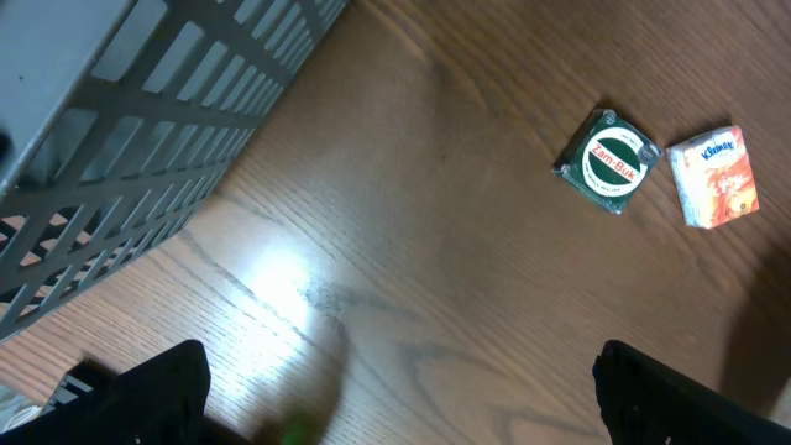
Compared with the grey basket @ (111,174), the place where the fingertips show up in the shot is lower.
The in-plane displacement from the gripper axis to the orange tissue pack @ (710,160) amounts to 0.25 m to the right and 0.02 m down.
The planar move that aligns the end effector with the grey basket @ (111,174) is 0.11 m to the left and 0.02 m up.
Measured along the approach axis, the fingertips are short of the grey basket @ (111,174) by 0.07 m.
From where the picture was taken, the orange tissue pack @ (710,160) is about 0.32 m away.
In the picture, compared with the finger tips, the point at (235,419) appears lower.
